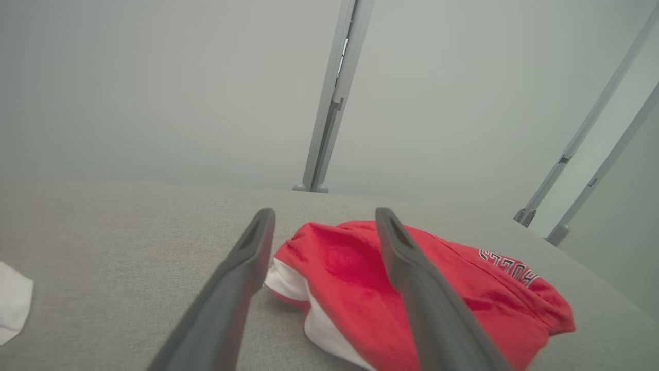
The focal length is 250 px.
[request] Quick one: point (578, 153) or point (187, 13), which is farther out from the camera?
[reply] Point (578, 153).
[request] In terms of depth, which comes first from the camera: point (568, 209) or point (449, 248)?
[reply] Point (449, 248).
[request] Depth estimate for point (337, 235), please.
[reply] Approximately 8.7 in.
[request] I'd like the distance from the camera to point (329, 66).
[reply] Approximately 24.0 in.
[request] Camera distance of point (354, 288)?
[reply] Approximately 8.2 in.
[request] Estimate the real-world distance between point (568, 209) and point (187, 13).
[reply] Approximately 58.3 in.
